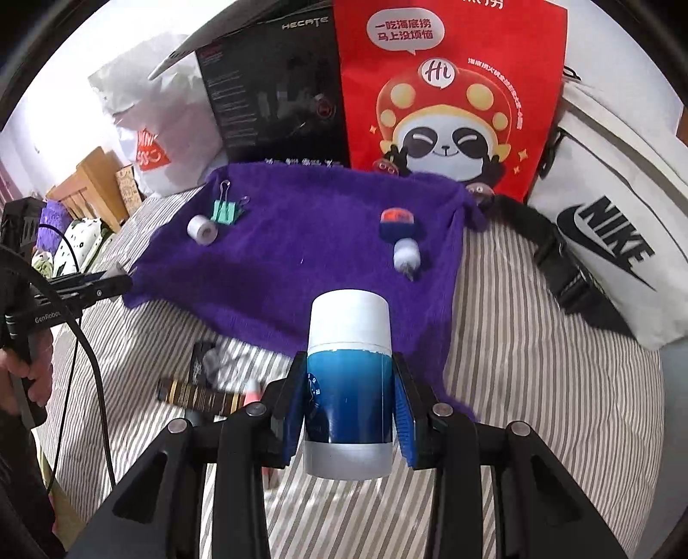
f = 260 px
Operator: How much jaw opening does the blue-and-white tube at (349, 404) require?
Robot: 3.3 cm
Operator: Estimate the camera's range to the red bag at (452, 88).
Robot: 18.9 cm
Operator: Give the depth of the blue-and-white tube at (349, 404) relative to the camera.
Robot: 8.8 cm
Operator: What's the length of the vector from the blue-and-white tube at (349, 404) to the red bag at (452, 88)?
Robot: 28.0 cm
